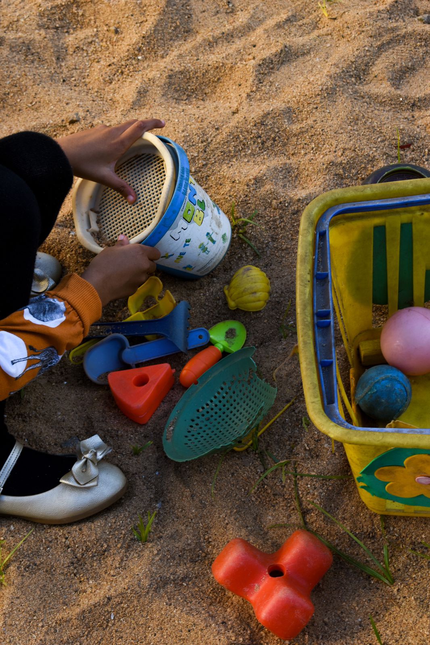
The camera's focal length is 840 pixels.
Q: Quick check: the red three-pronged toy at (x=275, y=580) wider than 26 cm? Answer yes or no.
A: No.
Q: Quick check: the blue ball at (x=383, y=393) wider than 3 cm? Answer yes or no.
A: Yes.
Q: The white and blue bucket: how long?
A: The actual length of the white and blue bucket is close to 20.2 cm.
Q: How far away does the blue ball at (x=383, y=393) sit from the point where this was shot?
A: The range from the camera to the blue ball at (x=383, y=393) is 90.5 cm.
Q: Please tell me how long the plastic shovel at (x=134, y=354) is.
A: Tip to tip, the plastic shovel at (x=134, y=354) measures about 15.9 cm.
